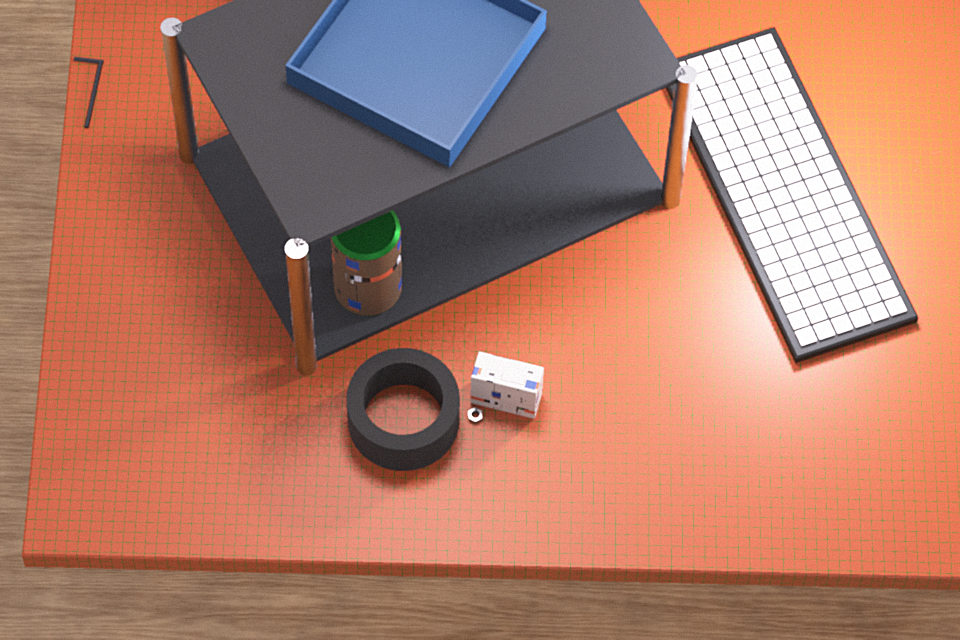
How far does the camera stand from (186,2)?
3.244 metres

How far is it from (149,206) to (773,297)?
625 millimetres

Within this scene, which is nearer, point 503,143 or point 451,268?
point 503,143

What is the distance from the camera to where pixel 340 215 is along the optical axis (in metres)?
2.857

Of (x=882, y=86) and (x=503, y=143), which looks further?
(x=882, y=86)

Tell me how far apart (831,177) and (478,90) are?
421 millimetres

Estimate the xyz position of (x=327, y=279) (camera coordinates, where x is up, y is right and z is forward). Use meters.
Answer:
(0.040, -0.150, 3.087)

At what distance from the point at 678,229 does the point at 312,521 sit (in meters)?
0.477

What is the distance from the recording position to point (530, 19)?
9.669ft

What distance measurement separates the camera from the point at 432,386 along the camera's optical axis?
3.020 metres

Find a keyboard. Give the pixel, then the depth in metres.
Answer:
(791, 199), 3.128 metres

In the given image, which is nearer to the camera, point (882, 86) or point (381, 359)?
point (381, 359)

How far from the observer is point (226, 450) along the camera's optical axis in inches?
118.49

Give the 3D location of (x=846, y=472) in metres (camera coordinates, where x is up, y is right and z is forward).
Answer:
(-0.146, 0.350, 3.006)

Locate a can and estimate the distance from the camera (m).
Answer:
[368,265], 2.972 m

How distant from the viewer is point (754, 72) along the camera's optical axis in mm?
3196

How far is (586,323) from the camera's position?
3077mm

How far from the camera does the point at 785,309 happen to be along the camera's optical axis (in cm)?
306.7

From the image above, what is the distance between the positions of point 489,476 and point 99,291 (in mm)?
430
